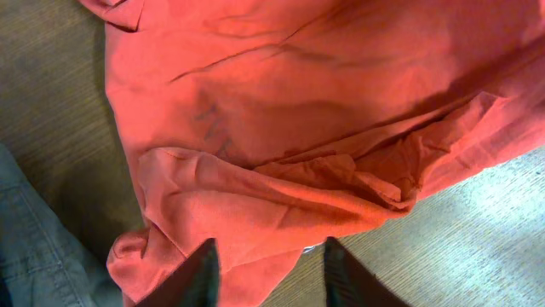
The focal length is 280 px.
Operator: Looking at this image, would you say the shirt at (281, 153) sits more than 8 inches from the gripper's fingertips in a direct line?
Robot: no
Operator: Toward the blue-grey garment at (35, 247): must the shirt at (281, 153) shift left or right in the frame?
Robot: left
Operator: Moving the shirt at (281, 153) toward the blue-grey garment at (35, 247): up or down, as seen in the picture?
Robot: down
